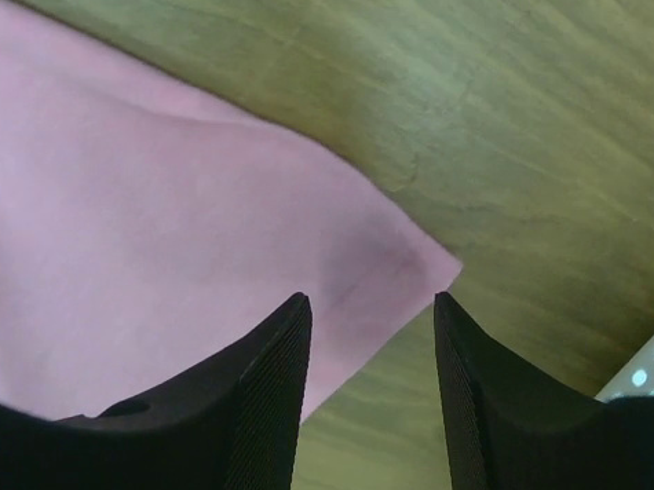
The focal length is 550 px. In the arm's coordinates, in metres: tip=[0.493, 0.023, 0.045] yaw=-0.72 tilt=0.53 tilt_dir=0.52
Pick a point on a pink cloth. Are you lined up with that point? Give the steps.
Pink cloth: at (134, 219)
Spot straight below the gripper: (362, 279)
Gap right in the picture ≈ -0.062 m
Gap up in the picture ≈ 0.023 m
Picture right, in the arm's axes = (cos(yaw), sin(yaw)) = (cos(-0.72), sin(-0.72)) = (0.752, -0.659)
Picture up, in the arm's axes = (-sin(yaw), cos(yaw)) = (0.659, 0.752)
Move = gap right × picture right + gap up × picture up = -0.062 × (0.752, -0.659) + 0.023 × (0.659, 0.752) = (-0.031, 0.058) m
New position = tip + move = (0.493, 0.023) + (-0.031, 0.058) = (0.462, 0.081) m
Distance to move = √((-0.031)² + 0.058²) = 0.066 m
Lined up (within 0.02 m)? 0.066 ≥ 0.02, so no
